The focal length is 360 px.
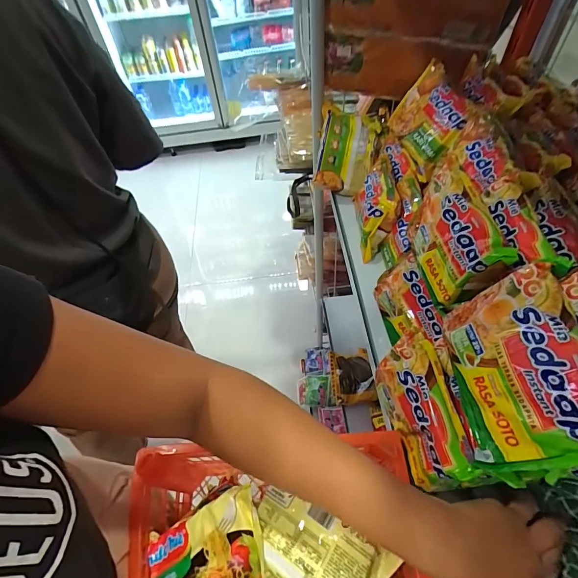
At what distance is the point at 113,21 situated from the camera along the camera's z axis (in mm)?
2067

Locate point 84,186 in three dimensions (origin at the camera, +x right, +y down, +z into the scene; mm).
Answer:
(-297, -148, 518)

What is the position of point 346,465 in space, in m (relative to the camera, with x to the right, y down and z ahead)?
(0.045, 0.139, 0.280)

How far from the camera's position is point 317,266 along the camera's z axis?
3.201 ft

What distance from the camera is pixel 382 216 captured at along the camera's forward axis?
1.597ft

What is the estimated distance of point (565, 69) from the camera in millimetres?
513

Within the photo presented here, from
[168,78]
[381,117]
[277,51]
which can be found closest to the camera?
[381,117]

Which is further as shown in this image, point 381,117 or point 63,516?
point 381,117

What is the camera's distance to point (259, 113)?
2.096 metres

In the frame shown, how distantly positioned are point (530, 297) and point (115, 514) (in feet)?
1.380

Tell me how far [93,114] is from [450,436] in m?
0.593

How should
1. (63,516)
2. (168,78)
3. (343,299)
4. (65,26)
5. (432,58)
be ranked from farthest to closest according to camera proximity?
(168,78) → (343,299) → (432,58) → (65,26) → (63,516)

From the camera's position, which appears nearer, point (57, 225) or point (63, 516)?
point (63, 516)

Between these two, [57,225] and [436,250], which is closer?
[436,250]

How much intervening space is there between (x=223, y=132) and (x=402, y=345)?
2.186 metres

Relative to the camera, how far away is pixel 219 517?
1.058ft

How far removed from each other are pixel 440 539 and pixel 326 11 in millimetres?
594

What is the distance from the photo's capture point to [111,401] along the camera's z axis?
246mm

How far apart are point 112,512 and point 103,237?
1.318 feet

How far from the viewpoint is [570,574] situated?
0.297 meters

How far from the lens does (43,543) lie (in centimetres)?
19.8

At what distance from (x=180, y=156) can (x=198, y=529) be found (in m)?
2.435

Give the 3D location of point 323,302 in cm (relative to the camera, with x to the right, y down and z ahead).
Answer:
(9.6, 3.9, 99.5)
